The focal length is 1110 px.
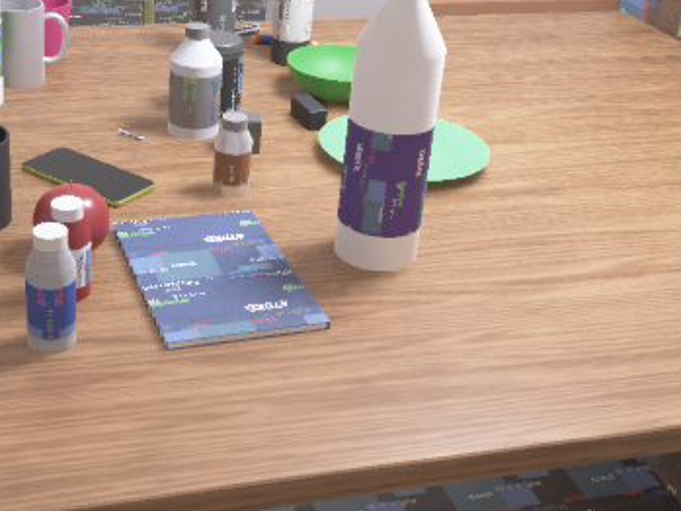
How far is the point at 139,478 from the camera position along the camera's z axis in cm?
84.9

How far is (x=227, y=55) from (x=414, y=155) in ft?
1.424

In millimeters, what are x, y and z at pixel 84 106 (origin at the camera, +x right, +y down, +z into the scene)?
(-349, -203, 1482)

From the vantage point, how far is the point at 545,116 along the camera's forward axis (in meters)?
1.609

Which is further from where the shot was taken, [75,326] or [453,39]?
[453,39]

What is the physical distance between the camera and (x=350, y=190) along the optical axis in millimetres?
1142

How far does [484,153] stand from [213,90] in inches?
13.88

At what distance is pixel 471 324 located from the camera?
1097 mm

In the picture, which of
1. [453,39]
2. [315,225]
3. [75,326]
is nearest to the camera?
[75,326]

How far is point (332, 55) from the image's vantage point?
166.2 cm

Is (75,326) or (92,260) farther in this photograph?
(92,260)

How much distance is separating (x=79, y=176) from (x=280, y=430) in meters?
0.494

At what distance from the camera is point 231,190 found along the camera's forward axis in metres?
1.276

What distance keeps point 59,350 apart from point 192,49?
1.732 feet

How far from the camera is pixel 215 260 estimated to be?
1134 mm

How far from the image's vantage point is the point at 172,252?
1138 mm

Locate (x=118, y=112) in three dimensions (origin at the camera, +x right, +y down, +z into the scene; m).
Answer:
(-0.301, -0.194, 1.475)
